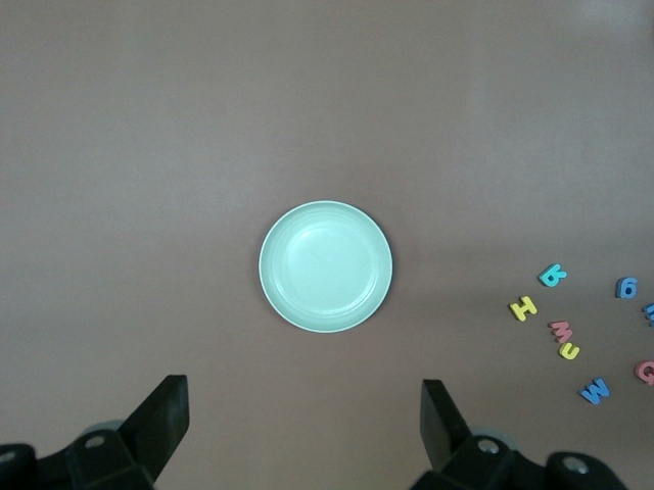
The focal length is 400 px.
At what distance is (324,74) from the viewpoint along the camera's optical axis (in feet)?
1.939

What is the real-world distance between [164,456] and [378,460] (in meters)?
0.609

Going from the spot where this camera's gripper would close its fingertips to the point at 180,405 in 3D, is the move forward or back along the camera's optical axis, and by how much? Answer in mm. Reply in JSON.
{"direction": "back", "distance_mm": 19}

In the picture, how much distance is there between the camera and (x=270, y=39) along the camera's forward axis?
1.925 ft

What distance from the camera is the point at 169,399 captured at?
0.133 meters

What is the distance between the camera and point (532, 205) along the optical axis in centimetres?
60.8

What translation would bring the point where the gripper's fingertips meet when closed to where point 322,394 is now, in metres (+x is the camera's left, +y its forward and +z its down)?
(0.002, 0.476, 0.173)

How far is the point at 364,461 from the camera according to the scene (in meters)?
0.651

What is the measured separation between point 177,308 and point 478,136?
0.540m

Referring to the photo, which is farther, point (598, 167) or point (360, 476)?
point (360, 476)

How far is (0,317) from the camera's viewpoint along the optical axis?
2.077ft

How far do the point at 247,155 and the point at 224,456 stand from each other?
493 mm

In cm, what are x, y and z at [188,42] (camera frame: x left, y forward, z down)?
(21.2, 58.9, -31.0)

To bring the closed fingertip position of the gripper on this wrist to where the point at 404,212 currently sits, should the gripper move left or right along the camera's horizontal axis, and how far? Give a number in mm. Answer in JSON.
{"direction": "right", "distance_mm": 124}

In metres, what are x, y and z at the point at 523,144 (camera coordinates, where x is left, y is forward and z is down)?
(-0.294, 0.599, -0.160)

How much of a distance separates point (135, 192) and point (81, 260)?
14.2 centimetres

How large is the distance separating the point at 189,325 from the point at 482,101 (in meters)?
0.572

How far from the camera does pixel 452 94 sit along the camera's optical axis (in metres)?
0.592

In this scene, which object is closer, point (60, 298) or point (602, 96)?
point (602, 96)

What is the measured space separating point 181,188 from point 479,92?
47.6cm

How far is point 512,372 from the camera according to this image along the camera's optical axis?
2.079ft

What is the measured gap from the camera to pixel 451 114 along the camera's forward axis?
1.952 ft

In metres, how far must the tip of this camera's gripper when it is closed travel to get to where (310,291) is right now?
0.455

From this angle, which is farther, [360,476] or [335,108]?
[360,476]

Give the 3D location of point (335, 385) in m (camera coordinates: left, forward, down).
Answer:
(-0.009, 0.639, 0.220)
